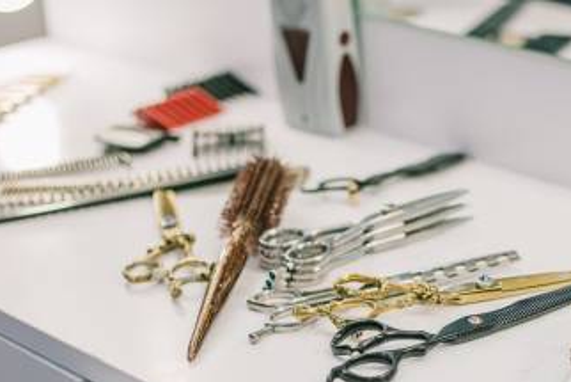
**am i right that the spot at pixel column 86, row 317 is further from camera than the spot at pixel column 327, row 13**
nope

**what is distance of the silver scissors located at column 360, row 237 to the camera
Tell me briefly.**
Maybe 1.26 m.

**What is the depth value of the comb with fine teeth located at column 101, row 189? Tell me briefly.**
Somewhere near 1.35 m.

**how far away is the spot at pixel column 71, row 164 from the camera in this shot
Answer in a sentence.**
The depth is 1.40 m.

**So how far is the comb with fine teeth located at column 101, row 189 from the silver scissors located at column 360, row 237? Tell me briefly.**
approx 0.21 m

